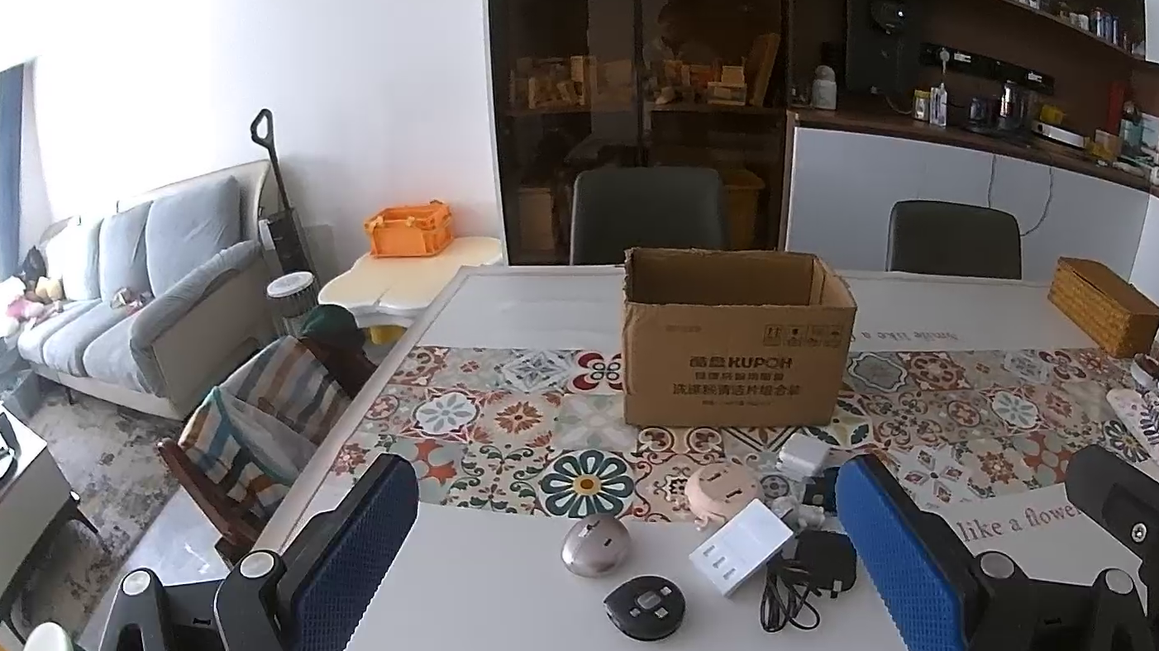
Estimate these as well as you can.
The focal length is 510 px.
(1) Which would need the smaller protective sleeve, the cardboard box at pixel (x=731, y=339) or the white power strip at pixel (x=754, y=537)?
(a) the cardboard box
(b) the white power strip
Solution: b
(2) When sorting by increasing size, is it an error if the cardboard box at pixel (x=731, y=339) comes earlier than the white power strip?
(a) no
(b) yes
Solution: b
